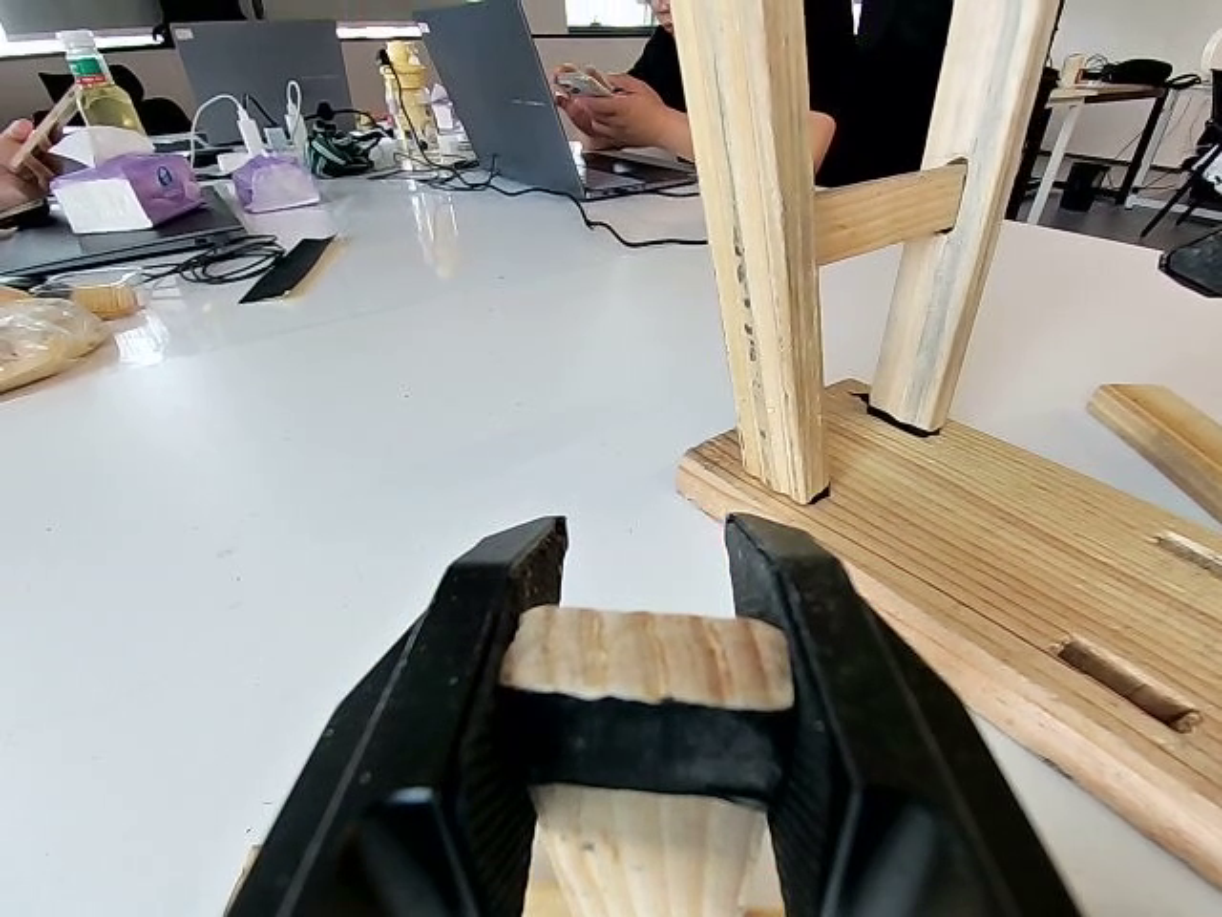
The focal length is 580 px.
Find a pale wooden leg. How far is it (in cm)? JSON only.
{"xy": [739, 46], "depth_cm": 15.3}
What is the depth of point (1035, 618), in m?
0.187
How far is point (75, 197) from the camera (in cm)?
58.0
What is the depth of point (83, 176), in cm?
57.7
